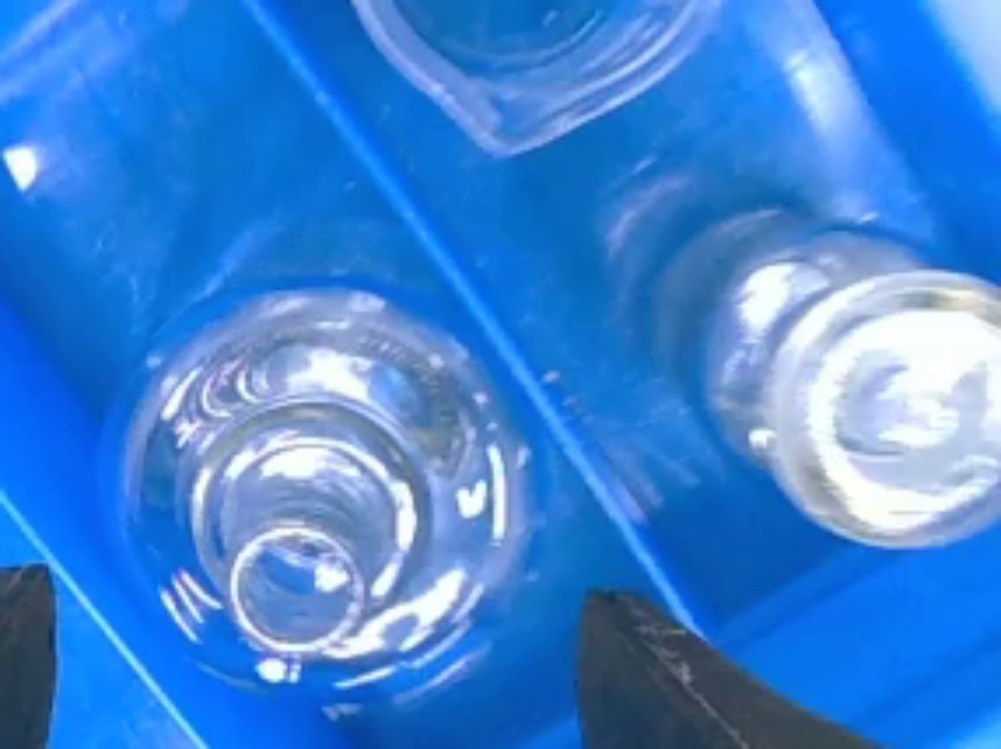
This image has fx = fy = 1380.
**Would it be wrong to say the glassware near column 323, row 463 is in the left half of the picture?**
No.

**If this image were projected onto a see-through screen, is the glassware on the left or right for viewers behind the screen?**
Right.

